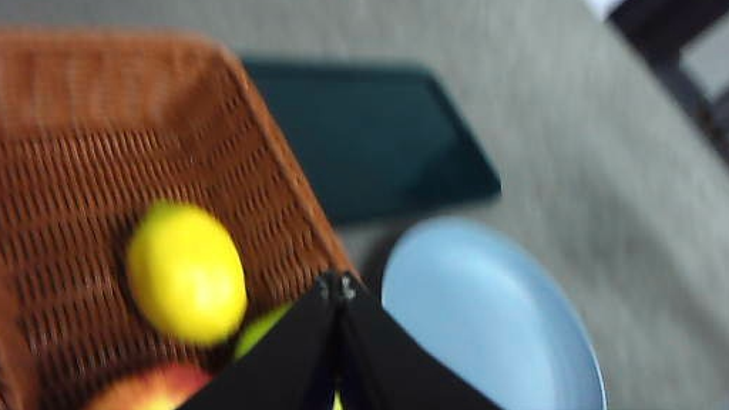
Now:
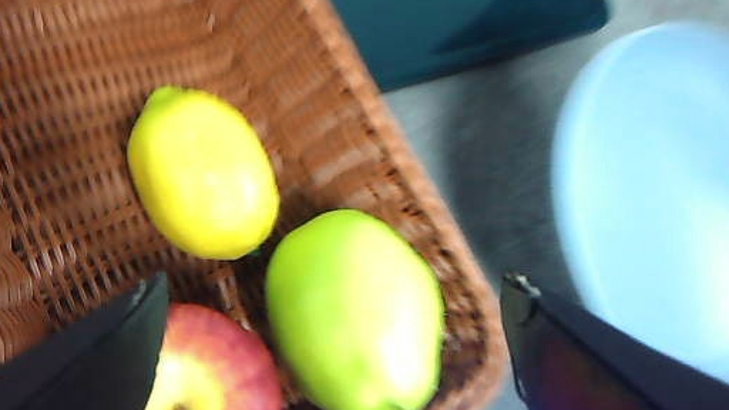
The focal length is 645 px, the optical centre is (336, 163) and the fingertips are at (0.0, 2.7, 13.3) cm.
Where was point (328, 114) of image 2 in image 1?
[287, 235]
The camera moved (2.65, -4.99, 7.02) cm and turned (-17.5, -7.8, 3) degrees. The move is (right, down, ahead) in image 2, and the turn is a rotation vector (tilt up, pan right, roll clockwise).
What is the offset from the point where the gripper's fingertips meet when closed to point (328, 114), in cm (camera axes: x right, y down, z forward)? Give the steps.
Same point in image 1: (287, 235)
Lens distortion: small
Without the rotation = (287, 235) rotated by (17.5, 7.8, -3) degrees = (374, 36)
Parallax in y = 36 − 114 = -78 px
Pixels from centre = 36 − 163 = -127 px
Depth = (focal length × move down − pixels from centre × move ahead) / parallax = (645 × (-4.99) − (-127) × 7.02) / (-78) = (-3218.55 − (-891.54)) / (-78) = -2327.01 / (-78) = 29.8 cm
Right of the camera = (x − centre x) × depth / focal length = (328 − 336) × 29.8 / 645 = -0.4 cm
Down from the camera = (y − centre y) × depth / focal length = (114 − 163) × 29.8 / 645 = -2.3 cm
From the fingertips = (right, down, depth) − fingertips = (-0.4, -2.3, 29.8) − (0.0, 2.7, 13.3) = (-0.4, -5.0, 16.5) cm
Between the fingers? no
